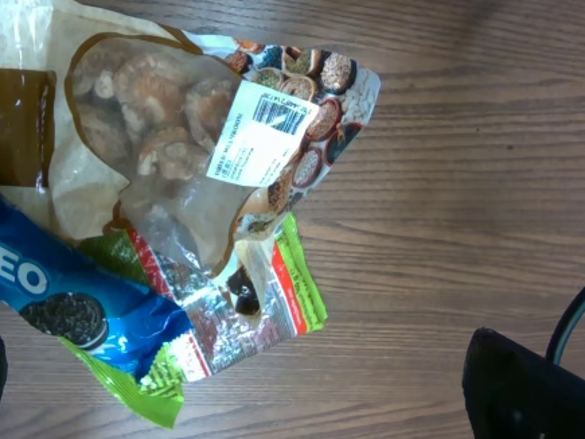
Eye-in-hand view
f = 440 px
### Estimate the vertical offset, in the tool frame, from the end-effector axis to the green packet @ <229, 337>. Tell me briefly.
Move the gripper 5.4 inches down.

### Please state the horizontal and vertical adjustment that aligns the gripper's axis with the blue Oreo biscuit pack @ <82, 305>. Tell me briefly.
The gripper should go 3.0 inches left and 3.1 inches down.

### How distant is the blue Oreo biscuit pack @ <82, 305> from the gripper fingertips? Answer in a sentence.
The blue Oreo biscuit pack @ <82, 305> lies roughly 6.1 inches from the fingertips.

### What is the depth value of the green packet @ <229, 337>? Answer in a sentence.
The camera sees the green packet @ <229, 337> at a depth of 11.4 inches.

